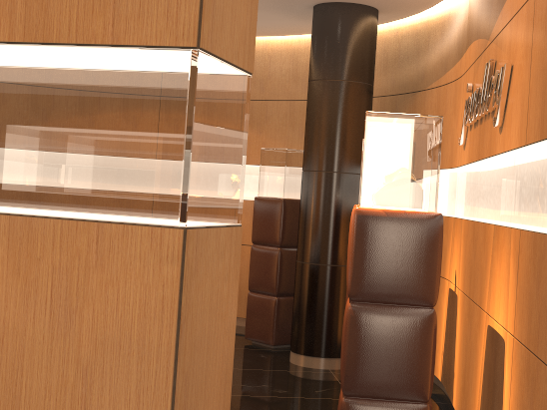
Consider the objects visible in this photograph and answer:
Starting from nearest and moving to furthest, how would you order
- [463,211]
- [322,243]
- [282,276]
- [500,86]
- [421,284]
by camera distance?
1. [421,284]
2. [500,86]
3. [463,211]
4. [322,243]
5. [282,276]

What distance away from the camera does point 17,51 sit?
6.92 ft

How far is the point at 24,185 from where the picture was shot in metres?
2.10

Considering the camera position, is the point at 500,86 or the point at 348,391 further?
the point at 500,86

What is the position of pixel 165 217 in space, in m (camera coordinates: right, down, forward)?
(-0.24, 0.03, 2.00)

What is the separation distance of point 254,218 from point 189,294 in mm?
7077

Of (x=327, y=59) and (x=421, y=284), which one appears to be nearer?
(x=421, y=284)

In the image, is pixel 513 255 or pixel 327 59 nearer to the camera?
pixel 513 255

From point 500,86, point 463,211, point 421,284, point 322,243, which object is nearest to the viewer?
point 421,284

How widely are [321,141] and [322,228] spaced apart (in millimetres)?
793

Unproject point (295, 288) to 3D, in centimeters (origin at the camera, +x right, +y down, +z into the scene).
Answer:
(21, 77, 817)

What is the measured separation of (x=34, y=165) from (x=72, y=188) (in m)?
0.11

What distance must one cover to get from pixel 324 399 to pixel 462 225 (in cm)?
169

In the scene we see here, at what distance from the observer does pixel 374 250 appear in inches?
178

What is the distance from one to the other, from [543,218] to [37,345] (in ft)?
7.78

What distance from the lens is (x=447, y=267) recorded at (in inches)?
284

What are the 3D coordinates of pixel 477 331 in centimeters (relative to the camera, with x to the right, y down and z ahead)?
(125, 78, 539)

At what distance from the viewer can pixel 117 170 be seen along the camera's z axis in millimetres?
2036

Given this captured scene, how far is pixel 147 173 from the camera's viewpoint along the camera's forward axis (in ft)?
6.61

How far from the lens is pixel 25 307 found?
209 centimetres

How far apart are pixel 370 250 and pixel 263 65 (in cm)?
590

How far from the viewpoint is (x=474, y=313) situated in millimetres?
5569

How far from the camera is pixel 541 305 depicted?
11.9 feet
